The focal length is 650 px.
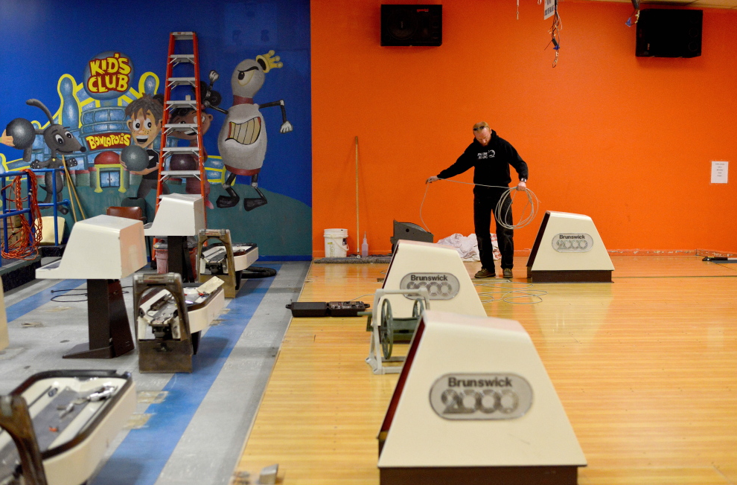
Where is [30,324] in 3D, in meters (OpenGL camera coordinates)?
(-2.75, -0.67, -5.29)

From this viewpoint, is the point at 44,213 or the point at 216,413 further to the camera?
the point at 44,213

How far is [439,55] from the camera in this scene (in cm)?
770

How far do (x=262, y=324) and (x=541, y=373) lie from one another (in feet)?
10.8

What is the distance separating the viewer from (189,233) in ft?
19.8

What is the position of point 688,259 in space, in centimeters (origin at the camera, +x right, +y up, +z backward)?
(379, -21, -770)

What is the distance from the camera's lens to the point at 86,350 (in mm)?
4398

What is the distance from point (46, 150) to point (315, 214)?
3.54 meters

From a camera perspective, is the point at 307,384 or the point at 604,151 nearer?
the point at 307,384

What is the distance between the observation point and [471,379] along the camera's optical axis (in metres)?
2.33

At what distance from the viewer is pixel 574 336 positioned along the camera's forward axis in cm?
447

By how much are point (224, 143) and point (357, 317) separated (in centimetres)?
397

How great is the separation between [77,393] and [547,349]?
2.81 m

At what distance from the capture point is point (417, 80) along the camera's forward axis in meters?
7.71

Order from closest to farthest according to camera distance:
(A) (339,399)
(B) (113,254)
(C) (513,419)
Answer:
(C) (513,419) < (A) (339,399) < (B) (113,254)

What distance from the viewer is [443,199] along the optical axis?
791cm

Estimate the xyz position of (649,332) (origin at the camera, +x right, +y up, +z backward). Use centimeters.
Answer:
(197, -63, -457)

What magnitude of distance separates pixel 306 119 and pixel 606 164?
3.73m

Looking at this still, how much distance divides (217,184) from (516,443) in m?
6.51

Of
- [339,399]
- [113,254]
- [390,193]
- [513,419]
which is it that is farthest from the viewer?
[390,193]

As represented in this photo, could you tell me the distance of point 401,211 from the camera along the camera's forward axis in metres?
7.91

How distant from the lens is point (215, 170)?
8.19m
